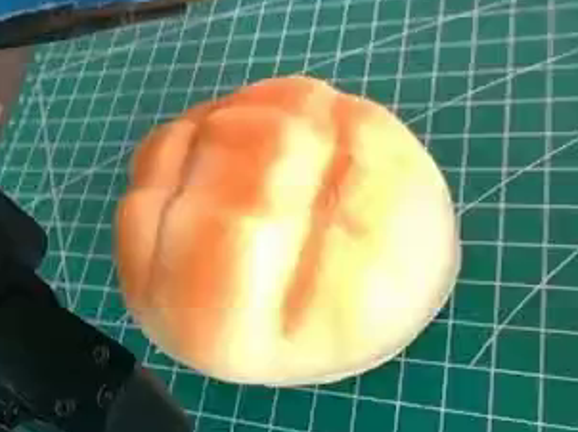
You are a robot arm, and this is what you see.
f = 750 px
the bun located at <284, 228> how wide 0.075 m
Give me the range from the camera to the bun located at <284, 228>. 0.151 m
